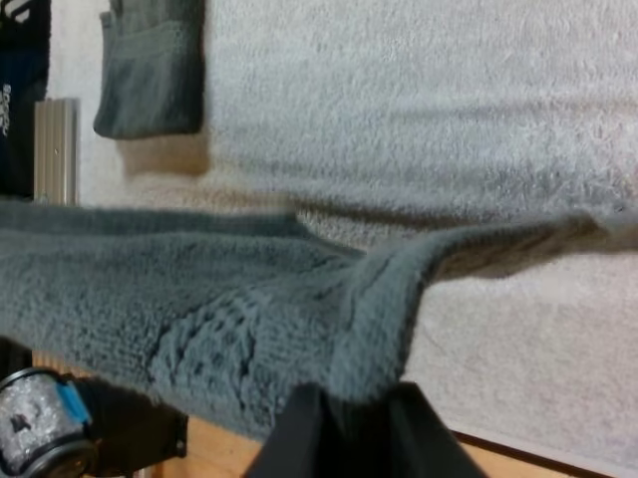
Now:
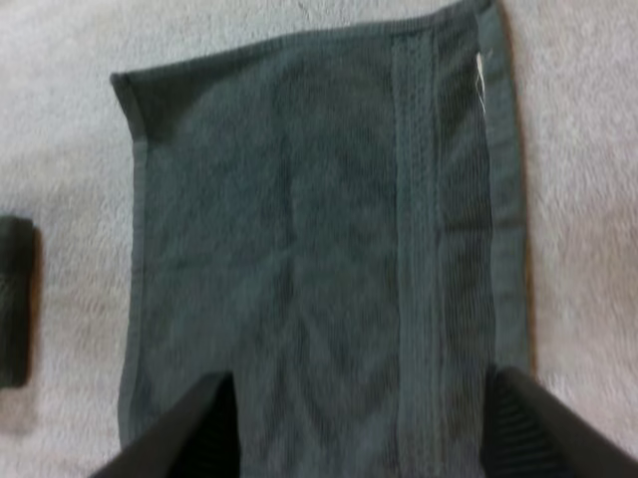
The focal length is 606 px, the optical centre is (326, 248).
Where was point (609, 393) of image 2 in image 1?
out of view
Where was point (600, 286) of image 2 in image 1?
out of view
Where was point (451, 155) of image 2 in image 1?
out of view
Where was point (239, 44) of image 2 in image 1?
out of view
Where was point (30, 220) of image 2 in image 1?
out of view
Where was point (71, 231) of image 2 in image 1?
out of view
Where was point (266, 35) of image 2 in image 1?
out of view
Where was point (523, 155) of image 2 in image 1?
out of view
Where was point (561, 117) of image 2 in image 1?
out of view
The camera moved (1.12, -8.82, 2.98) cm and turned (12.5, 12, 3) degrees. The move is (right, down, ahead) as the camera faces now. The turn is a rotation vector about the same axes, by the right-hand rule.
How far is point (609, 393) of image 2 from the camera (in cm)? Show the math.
In image 1: out of view, so can't triangulate
Depth by eye: about 28.7 cm
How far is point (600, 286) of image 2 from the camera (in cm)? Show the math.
In image 1: out of view, so can't triangulate
Depth by eye: about 29.1 cm
